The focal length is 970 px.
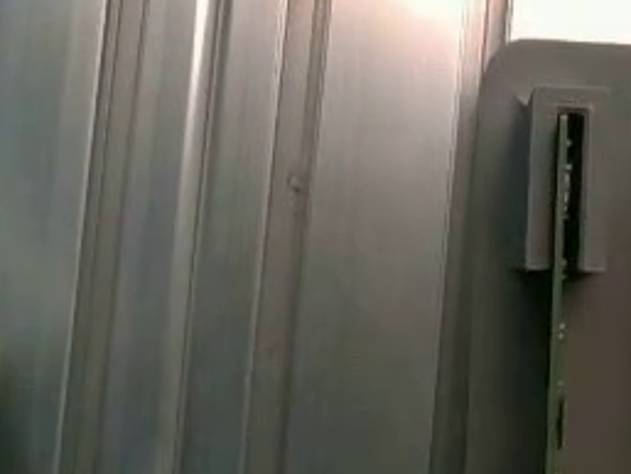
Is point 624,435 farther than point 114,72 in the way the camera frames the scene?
No

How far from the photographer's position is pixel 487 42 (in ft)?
0.693

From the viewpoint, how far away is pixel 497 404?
202mm

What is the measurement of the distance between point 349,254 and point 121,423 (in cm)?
6.1

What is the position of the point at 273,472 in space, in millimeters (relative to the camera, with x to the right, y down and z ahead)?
(-8, 50, 212)

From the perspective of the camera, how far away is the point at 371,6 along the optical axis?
213 mm

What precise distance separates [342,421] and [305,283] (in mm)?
31

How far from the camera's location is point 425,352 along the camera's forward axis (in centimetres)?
20.8

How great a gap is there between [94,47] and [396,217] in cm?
7.6

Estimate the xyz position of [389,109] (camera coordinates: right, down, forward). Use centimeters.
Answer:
(1.6, -2.8, 21.1)

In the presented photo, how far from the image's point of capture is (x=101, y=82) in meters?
0.222

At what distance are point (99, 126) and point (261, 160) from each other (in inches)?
1.42

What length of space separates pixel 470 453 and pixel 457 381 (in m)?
0.015

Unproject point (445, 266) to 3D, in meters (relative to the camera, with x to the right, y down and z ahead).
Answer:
(0.028, 0.006, 0.208)

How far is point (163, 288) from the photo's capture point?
21.7cm

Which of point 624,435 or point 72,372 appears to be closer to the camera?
point 624,435

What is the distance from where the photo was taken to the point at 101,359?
0.718 ft

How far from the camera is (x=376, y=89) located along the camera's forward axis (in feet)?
0.695

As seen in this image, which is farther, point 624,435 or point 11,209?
point 11,209

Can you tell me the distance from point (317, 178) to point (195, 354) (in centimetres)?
4.6

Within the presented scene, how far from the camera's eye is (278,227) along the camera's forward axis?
8.46 inches
